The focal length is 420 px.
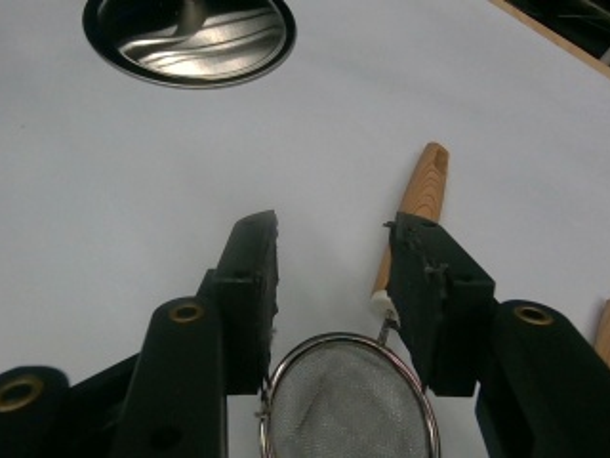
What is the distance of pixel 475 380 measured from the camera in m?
0.08

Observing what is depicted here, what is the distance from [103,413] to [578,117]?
35.8 centimetres

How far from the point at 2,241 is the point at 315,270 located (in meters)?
0.15

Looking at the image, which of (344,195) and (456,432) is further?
(344,195)

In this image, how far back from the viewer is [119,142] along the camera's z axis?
0.750ft

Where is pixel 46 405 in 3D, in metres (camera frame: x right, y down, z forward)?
(-0.034, 0.023, 0.053)

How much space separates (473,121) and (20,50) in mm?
300

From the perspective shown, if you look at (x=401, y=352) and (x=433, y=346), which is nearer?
(x=433, y=346)

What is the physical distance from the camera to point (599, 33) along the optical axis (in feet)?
5.20

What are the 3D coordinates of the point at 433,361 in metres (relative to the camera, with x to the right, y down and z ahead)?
(0.024, 0.025, 0.078)

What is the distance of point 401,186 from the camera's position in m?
0.25

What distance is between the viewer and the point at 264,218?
10.4 centimetres

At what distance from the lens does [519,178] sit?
0.874 ft

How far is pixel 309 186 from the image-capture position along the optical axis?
0.772ft

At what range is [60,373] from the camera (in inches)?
2.33

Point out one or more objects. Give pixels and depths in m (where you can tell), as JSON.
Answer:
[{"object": "small mesh strainer", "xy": [347, 401]}, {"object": "steel cup", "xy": [189, 33], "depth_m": 0.279}]

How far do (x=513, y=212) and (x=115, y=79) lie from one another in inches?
10.12

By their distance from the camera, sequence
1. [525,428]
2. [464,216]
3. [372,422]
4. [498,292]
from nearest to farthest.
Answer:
[525,428] → [372,422] → [498,292] → [464,216]
